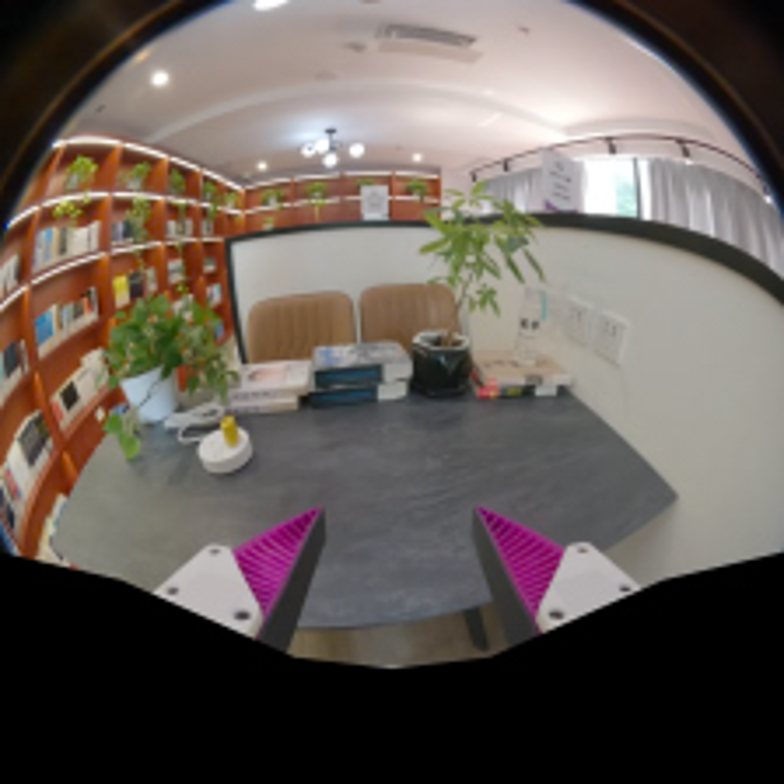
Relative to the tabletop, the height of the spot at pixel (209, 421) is 1.9 centimetres.
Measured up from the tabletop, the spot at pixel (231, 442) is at 3.9 centimetres.
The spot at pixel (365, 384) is 4.0 centimetres above the tabletop.
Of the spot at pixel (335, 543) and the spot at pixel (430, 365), the spot at pixel (430, 365) is higher.
